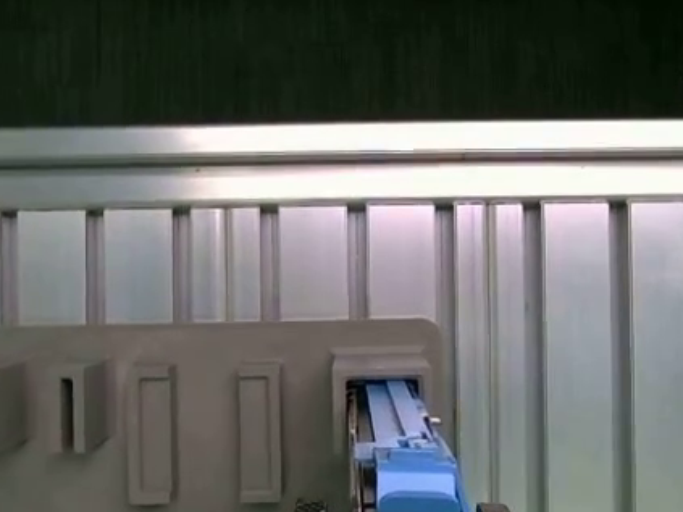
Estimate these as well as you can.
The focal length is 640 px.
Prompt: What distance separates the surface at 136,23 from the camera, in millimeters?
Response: 1132 mm

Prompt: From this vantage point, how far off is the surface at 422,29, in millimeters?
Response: 1126 mm

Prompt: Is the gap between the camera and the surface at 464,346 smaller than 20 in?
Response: Yes

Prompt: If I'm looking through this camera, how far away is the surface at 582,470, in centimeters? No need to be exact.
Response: 29 cm

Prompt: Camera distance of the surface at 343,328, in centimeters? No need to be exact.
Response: 28 cm

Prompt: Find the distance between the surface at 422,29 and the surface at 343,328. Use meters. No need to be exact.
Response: 0.96 m

